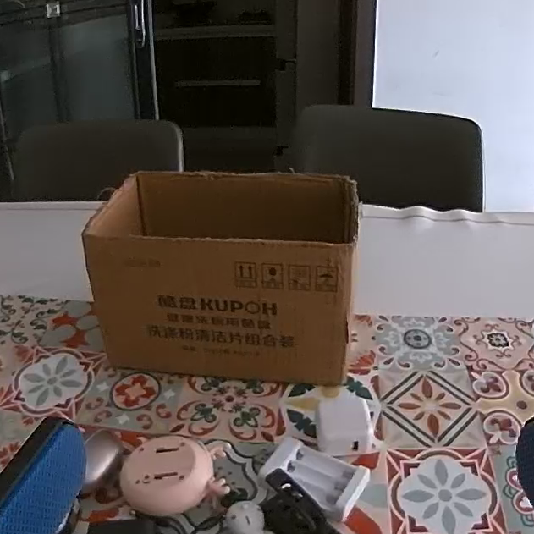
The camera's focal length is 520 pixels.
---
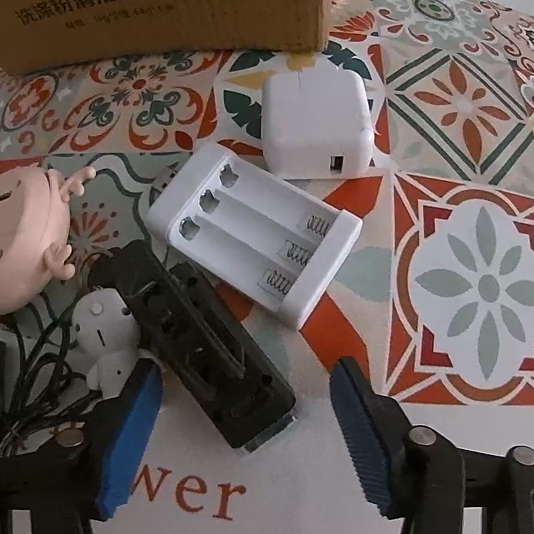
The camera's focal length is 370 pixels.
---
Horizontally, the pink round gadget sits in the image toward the left.
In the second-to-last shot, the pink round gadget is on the left.
